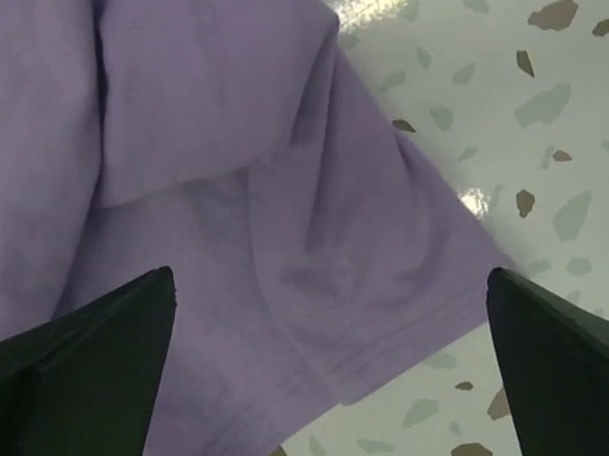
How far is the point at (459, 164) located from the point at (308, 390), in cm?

Roughly 12.8 centimeters.

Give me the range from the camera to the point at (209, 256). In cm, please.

Roughly 24.4 centimeters.

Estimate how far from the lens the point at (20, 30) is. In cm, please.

Roughly 22.1 centimeters.

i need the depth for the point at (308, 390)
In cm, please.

Roughly 26.5 centimeters.

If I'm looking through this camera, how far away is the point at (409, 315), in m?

Roughly 0.250 meters.

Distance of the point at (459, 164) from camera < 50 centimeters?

Yes.

